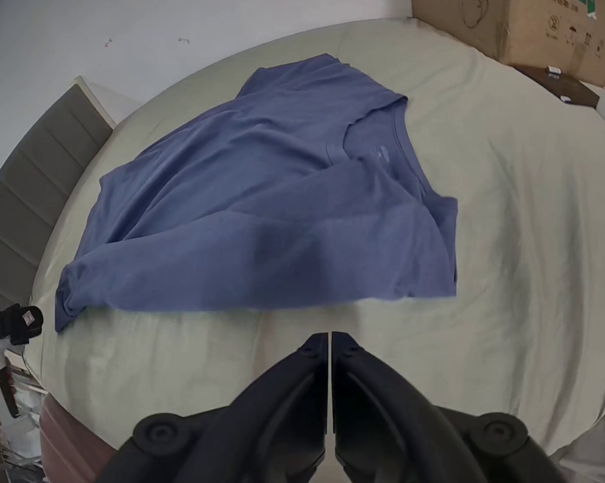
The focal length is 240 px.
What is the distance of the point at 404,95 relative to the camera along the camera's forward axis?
288 millimetres

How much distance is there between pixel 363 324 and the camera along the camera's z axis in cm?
16.5

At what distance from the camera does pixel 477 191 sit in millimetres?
185

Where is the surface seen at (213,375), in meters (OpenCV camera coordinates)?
(-0.079, 0.114, 0.177)

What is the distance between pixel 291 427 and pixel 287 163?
0.812ft

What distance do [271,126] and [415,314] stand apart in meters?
0.287

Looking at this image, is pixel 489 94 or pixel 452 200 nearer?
pixel 452 200

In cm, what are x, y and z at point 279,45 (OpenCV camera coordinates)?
(-9.7, -66.7, 63.6)

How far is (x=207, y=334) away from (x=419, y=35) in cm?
80.4

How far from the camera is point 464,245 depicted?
0.168 m

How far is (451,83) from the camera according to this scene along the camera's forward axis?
0.283m

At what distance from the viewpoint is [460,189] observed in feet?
0.629

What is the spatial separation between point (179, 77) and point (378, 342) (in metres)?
1.231

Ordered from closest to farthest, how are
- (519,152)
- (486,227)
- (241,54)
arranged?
(486,227), (519,152), (241,54)

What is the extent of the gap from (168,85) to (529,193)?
1.304m

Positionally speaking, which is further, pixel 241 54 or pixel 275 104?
pixel 241 54

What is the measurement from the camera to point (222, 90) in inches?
20.11

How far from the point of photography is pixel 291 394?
0.217 feet

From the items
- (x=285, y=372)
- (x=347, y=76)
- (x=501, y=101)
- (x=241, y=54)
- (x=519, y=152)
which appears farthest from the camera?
(x=241, y=54)

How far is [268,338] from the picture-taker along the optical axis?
181 mm

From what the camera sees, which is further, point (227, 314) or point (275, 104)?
point (275, 104)

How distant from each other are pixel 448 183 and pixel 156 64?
1231 mm

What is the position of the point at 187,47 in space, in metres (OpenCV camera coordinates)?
(-0.514, -0.811, 0.725)
